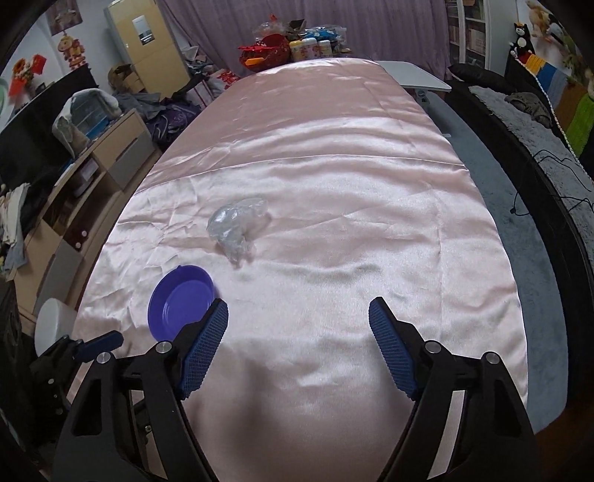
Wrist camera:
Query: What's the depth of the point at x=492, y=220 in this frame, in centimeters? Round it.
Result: The point at x=492, y=220 sits about 16 centimeters away.
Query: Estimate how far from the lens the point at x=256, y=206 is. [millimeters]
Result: That's 234 millimeters.
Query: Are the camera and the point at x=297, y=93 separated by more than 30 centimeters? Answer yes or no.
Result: Yes
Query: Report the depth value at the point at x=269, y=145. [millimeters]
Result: 302 millimeters, roughly.
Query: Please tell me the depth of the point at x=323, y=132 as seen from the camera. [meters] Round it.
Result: The depth is 0.29 meters.
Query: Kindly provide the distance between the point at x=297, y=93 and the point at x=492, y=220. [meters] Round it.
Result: roughly 0.45 meters
